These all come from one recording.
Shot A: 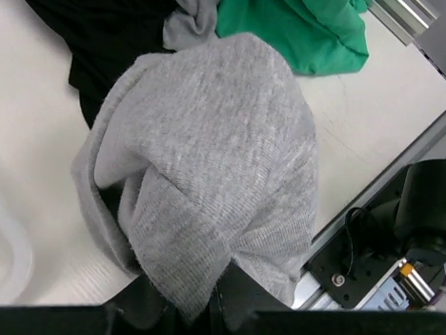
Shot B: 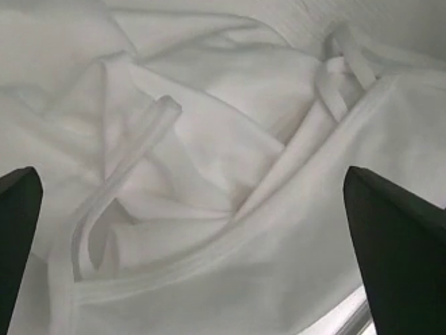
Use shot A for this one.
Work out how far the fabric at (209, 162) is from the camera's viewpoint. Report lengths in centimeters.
The depth is 9.1 centimeters.
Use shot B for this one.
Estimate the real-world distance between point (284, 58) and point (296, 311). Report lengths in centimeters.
Somewhere around 12.0 centimeters.
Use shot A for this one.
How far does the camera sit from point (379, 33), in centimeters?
55.3 centimeters, roughly.
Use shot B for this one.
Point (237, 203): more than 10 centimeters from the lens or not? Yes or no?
Yes
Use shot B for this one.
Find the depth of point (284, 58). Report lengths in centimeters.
Close to 26.4 centimeters.
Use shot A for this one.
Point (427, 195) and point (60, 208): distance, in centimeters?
It's about 34.5 centimeters.
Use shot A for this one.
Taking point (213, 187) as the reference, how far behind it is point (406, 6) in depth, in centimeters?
Close to 44.2 centimeters.
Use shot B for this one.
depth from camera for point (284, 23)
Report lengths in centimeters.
Estimated at 29.0 centimeters.
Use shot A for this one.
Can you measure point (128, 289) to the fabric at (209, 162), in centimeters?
roughly 3.6 centimeters
